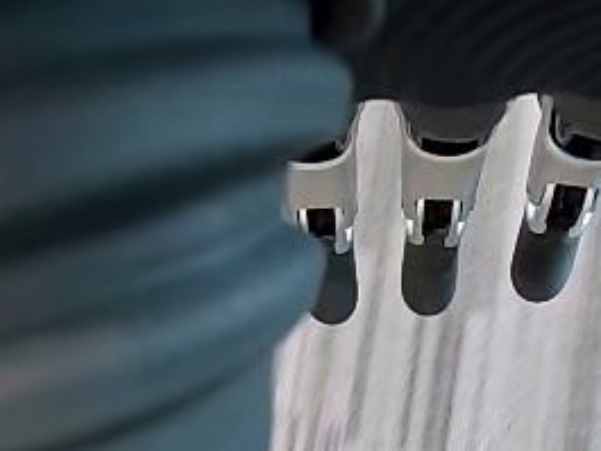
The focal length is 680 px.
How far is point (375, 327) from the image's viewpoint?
58.7 centimetres

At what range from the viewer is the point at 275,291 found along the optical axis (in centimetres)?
6.2

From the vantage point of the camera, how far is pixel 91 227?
52 mm

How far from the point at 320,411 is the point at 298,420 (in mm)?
23

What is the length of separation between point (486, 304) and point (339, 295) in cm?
40.1

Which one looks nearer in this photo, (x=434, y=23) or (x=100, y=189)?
(x=100, y=189)

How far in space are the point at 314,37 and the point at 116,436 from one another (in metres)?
0.04

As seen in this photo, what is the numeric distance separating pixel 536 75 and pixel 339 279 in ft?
0.32

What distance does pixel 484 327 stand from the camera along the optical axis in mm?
546

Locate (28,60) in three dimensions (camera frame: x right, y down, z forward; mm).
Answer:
(-17, -10, 48)

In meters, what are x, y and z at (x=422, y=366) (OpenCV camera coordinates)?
(0.102, 0.117, 0.558)

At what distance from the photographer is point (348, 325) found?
597 millimetres

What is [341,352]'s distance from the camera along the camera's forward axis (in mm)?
593

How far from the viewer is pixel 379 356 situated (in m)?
0.58

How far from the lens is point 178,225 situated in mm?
55

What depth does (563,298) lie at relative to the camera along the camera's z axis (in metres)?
0.53

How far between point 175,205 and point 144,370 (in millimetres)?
13

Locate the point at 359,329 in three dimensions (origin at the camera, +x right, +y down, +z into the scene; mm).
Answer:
(51, 91, 592)
